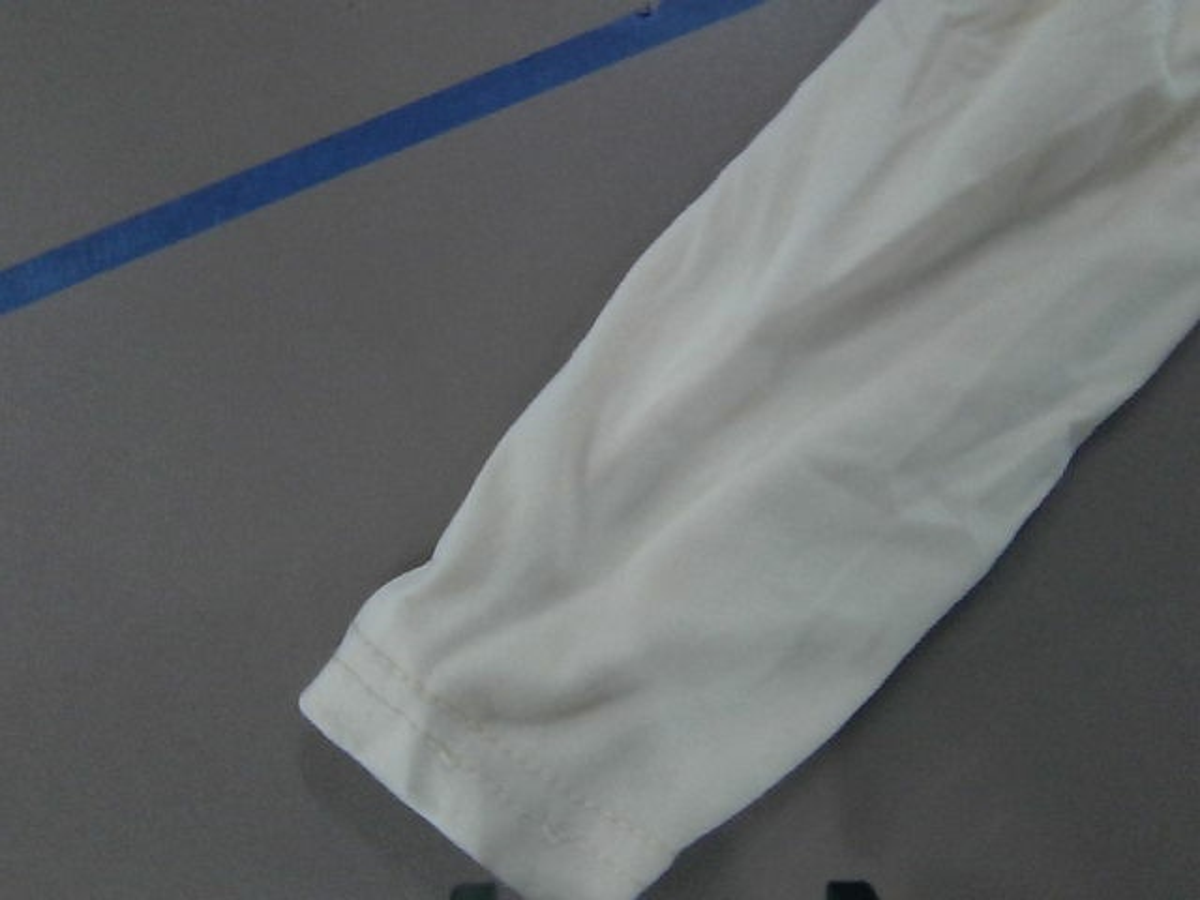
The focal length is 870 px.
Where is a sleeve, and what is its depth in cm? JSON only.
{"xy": [814, 413], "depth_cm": 17.7}
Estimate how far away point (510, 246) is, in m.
0.191
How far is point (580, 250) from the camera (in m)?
0.191
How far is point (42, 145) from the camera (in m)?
0.197
